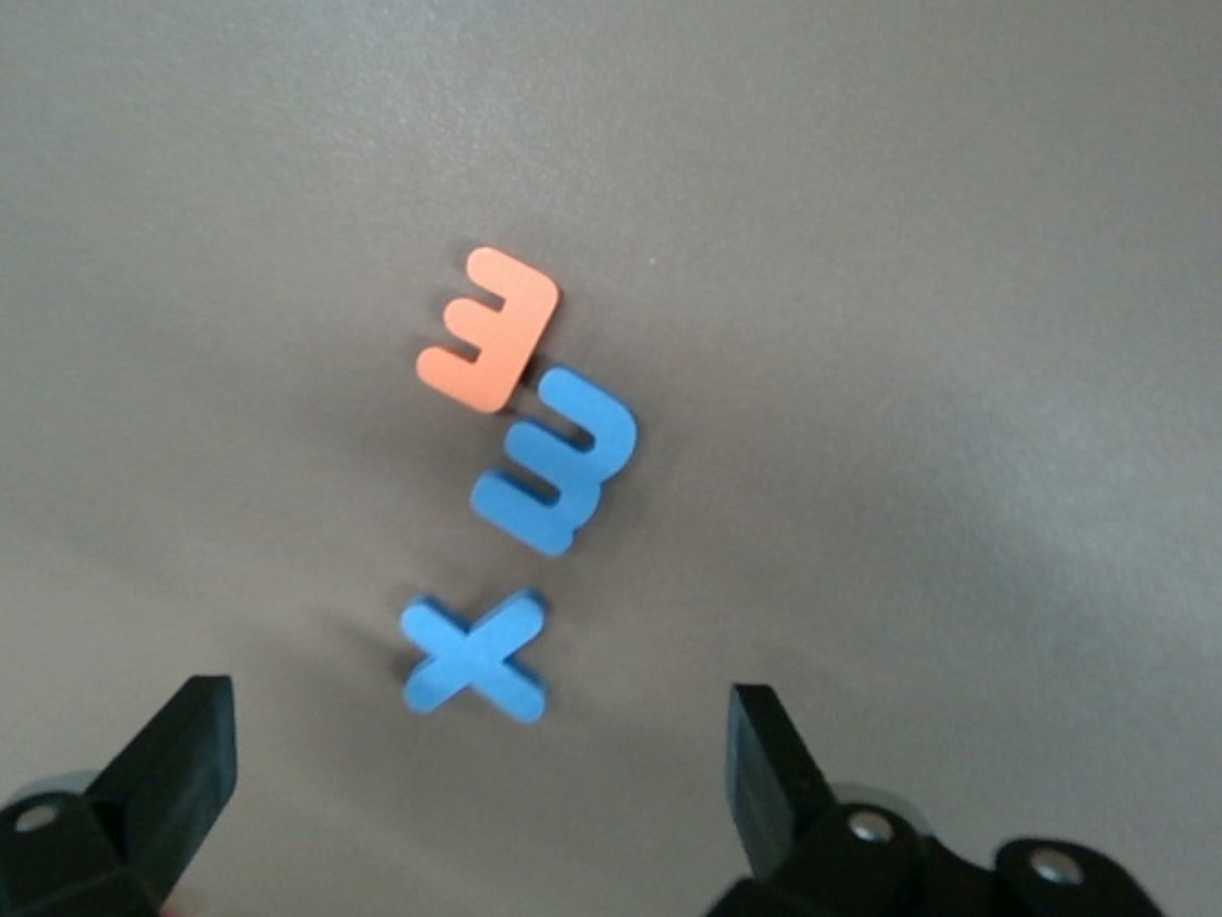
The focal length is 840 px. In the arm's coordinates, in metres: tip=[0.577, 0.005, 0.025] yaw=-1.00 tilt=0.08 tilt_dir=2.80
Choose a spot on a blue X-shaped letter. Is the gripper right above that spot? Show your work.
Blue X-shaped letter: pixel (473, 655)
Going straight down, the gripper lands at: (496, 665)
Error right in the picture ≈ -0.006 m
Error up in the picture ≈ 0.002 m
Picture right, in the arm's axes = (cos(yaw), sin(yaw)) = (cos(-1.00), sin(-1.00)) = (0.540, -0.841)
Picture up, in the arm's axes = (-sin(yaw), cos(yaw)) = (0.841, 0.540)
Move = error right × picture right + error up × picture up = -0.006 × (0.540, -0.841) + 0.002 × (0.841, 0.540) = (-0.002, 0.006) m
Goal = tip + move = (0.577, 0.005) + (-0.002, 0.006) = (0.575, 0.011) m
Distance to move = √((-0.002)² + 0.006²) = 0.006 m
Lined up (within 0.02 m)? 0.006 < 0.02, so yes
